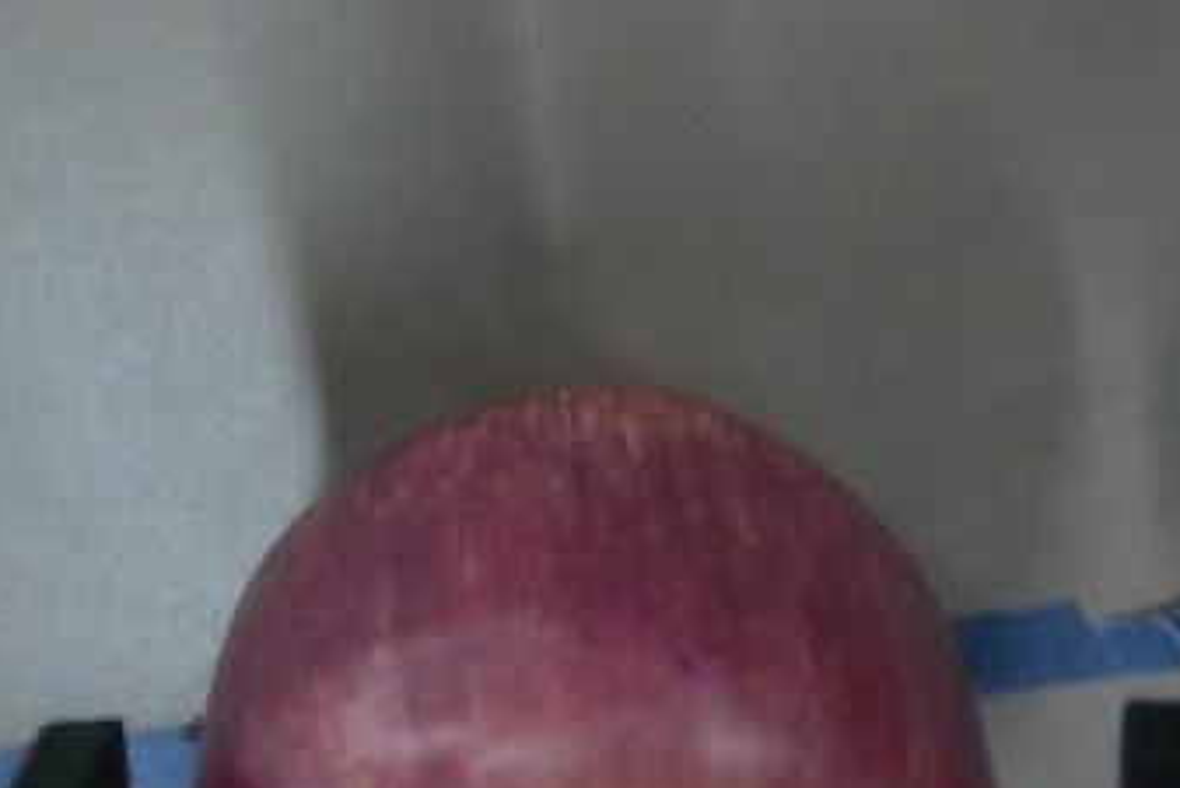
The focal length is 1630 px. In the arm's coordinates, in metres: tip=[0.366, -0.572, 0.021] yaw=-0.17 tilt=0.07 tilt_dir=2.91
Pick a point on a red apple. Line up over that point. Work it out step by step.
Red apple: at (593, 712)
Where the gripper would land: (613, 747)
Error right in the picture ~ -0.001 m
Error up in the picture ~ 0.019 m
Picture right, in the arm's axes = (cos(yaw), sin(yaw)) = (cos(-0.17), sin(-0.17)) = (0.986, -0.169)
Picture up, in the arm's axes = (-sin(yaw), cos(yaw)) = (0.169, 0.986)
Move = error right * picture right + error up * picture up = -0.001 * (0.986, -0.169) + 0.019 * (0.169, 0.986) = (0.002, 0.019) m
Target = tip + move = (0.366, -0.572) + (0.002, 0.019) = (0.368, -0.553) m
Distance to move = sqrt(0.002**2 + 0.019**2) = 0.019 m
Lined up already (within 0.02 m)? 0.019 < 0.02, so yes
